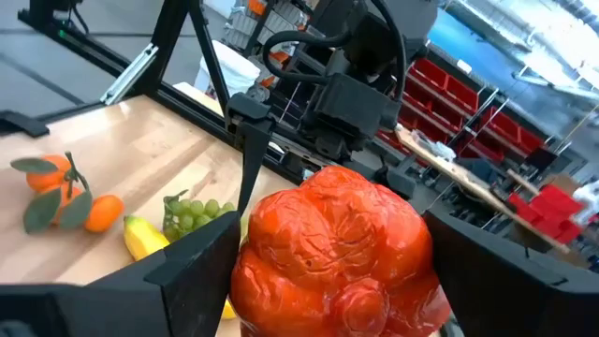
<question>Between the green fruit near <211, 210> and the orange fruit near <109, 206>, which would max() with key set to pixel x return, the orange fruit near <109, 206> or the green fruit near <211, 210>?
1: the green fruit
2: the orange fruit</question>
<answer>1</answer>
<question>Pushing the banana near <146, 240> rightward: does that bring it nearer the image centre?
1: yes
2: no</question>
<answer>1</answer>
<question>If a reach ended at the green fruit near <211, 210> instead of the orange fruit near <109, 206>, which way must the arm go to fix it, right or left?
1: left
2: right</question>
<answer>1</answer>
